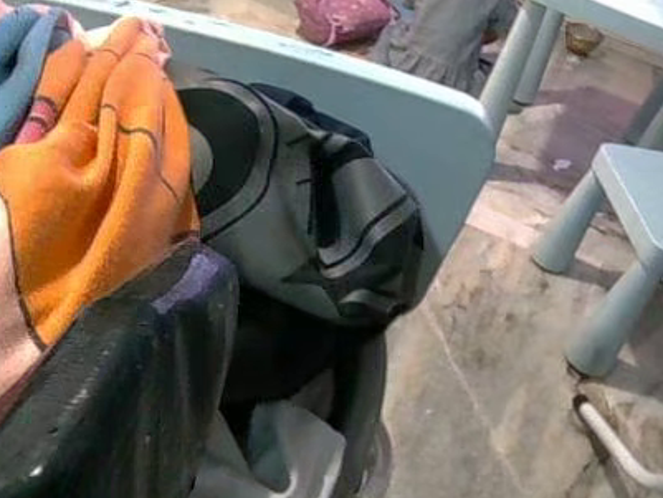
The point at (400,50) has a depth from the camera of 64.5 inches.
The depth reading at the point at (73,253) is 6.6 inches.
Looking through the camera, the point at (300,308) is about 8.8 inches away.
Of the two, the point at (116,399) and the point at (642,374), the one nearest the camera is the point at (116,399).
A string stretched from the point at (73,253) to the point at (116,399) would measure 4.4 inches.
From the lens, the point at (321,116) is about 14.9 inches away.
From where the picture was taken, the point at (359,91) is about 16.2 inches away.
